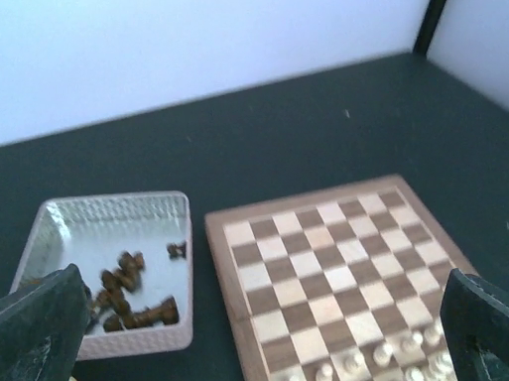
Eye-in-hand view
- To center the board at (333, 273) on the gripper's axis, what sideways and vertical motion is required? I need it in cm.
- 8 cm right; 24 cm down
